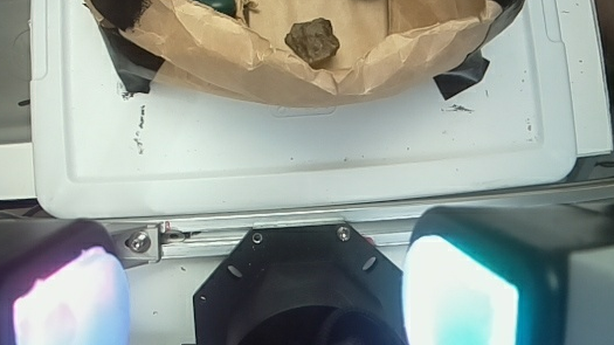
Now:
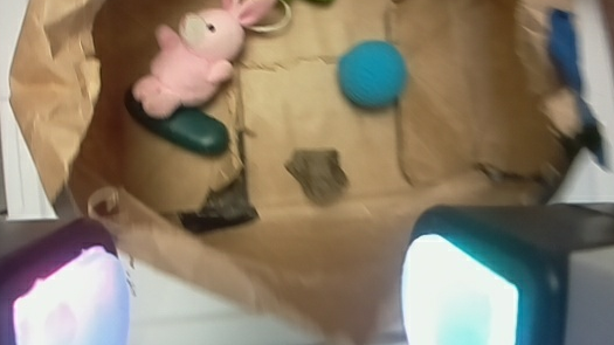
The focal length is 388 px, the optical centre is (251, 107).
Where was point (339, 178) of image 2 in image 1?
[332, 39]
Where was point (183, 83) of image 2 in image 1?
out of view
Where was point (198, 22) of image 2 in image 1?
out of view
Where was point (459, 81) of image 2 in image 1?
out of view
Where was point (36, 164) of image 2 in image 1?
out of view
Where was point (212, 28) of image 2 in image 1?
out of view
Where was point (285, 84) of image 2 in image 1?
out of view
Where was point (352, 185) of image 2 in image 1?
[345, 61]
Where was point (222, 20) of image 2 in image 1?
out of view
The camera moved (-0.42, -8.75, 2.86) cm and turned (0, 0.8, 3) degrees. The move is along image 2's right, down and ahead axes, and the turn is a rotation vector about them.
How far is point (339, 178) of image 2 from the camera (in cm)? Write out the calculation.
In image 1: (332, 39)
Lens distortion: small
Without the rotation = (332, 39) rotated by (0, -0.8, -3) degrees = (323, 35)
Disparity in y = 35 - 178 = -143 px
Pixels from centre = 35 - 107 = -72 px
Depth = (focal length * move down - pixels from centre * move ahead) / disparity = (388 * (-8.75) - (-72) * 2.86) / (-143) = (-3395 - (-205.92)) / (-143) = -3189.08 / (-143) = 22.3 cm
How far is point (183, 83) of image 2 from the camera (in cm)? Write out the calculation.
In image 1: out of view, so can't triangulate
Estimated depth ≈ 22.8 cm
